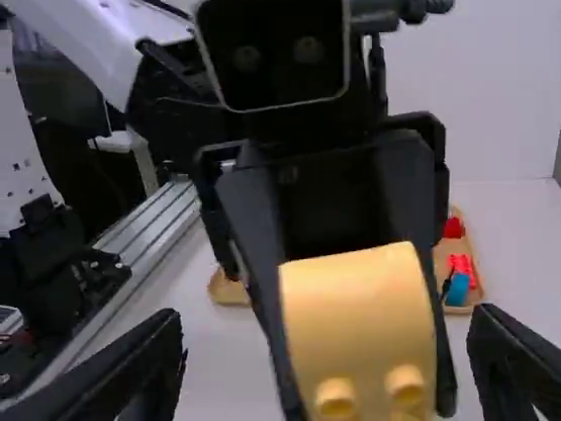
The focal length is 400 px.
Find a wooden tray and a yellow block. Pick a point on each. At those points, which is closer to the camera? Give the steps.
Wooden tray: pixel (448, 246), depth ≈ 61.7 cm
Yellow block: pixel (358, 317), depth ≈ 8.4 cm
Depths: 8.4 < 61.7
Closer to the camera: yellow block
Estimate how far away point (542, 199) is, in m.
0.72
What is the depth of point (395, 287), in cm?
8.6
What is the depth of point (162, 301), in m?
0.56
